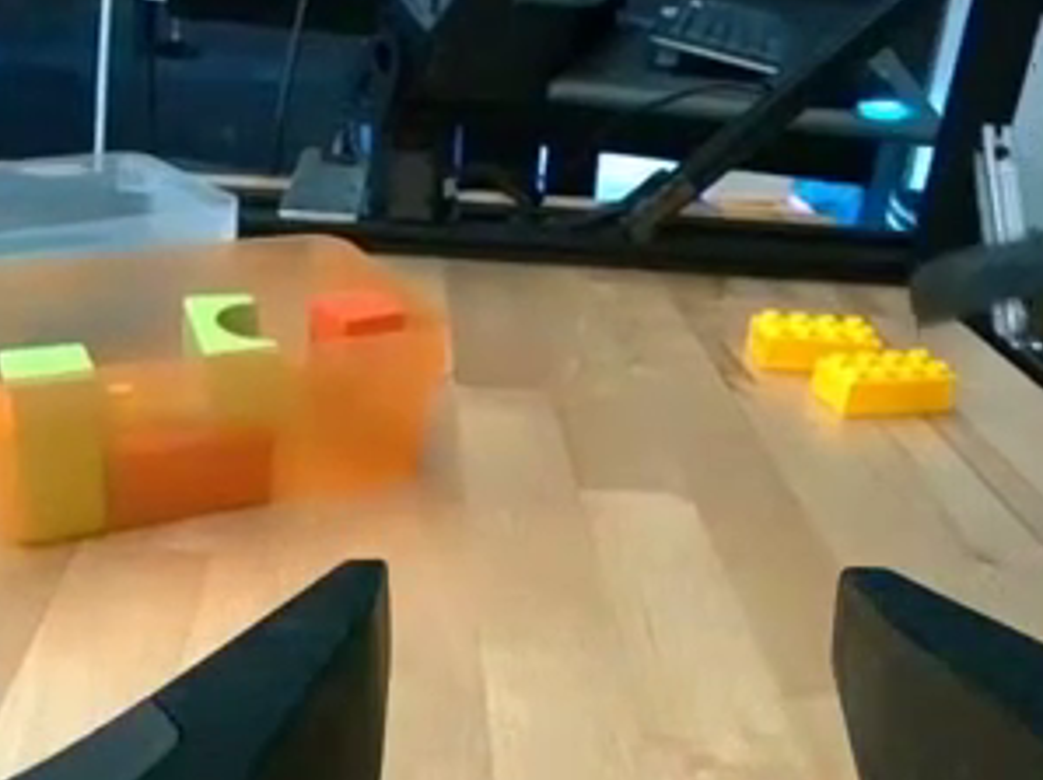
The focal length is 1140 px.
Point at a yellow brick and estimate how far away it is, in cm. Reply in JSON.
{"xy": [789, 337], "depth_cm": 60.7}
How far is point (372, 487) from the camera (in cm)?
45.9
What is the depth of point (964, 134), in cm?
73.8
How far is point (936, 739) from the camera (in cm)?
8.6
